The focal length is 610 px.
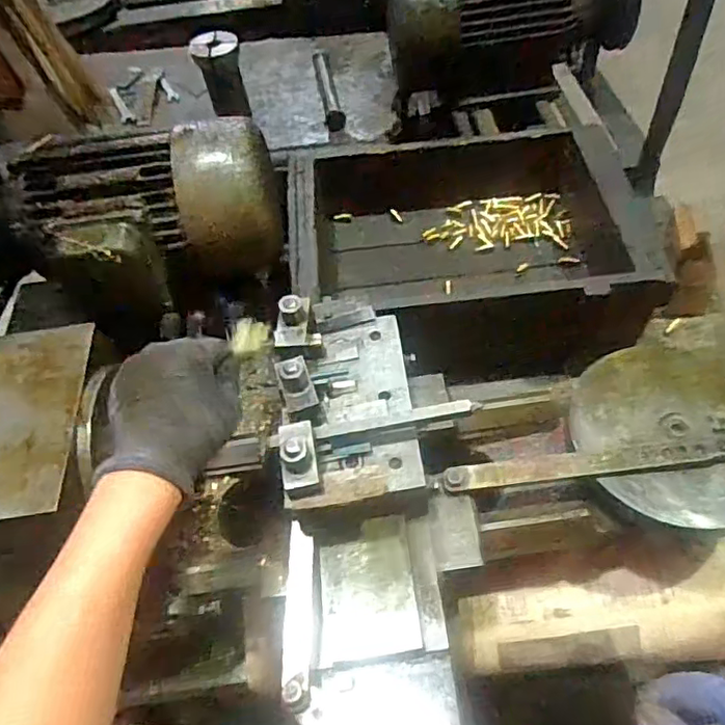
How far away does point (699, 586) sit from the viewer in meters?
0.56

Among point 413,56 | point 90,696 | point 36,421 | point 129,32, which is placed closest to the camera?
point 90,696

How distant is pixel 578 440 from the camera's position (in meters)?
0.53

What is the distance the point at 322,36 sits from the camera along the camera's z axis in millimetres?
1083

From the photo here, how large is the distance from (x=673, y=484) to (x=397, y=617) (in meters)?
0.26

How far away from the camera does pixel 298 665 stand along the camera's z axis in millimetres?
433

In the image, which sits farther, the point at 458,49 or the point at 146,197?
the point at 458,49

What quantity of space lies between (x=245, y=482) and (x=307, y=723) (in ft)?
0.82

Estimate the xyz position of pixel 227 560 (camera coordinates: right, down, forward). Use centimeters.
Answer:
(-12.1, 17.9, 55.3)

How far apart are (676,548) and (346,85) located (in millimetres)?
820

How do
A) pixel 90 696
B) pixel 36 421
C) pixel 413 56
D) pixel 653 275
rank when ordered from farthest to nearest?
pixel 413 56
pixel 653 275
pixel 36 421
pixel 90 696

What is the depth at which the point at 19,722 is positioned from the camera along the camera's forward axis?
26.6 centimetres

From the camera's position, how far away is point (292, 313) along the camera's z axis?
1.716 feet

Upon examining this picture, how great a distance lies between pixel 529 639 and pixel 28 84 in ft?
2.74

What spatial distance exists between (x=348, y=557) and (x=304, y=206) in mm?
471

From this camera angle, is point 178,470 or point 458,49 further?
point 458,49

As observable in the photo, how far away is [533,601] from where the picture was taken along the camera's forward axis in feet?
1.84

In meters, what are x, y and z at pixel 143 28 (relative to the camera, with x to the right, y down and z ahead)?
(-0.413, -0.632, 1.205)

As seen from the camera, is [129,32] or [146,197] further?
[129,32]

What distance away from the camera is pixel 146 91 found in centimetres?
105.2

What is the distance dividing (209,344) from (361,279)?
0.47m

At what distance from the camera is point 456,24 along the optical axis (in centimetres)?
87.8

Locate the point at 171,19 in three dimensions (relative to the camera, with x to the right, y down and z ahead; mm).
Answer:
(-365, -659, 1222)
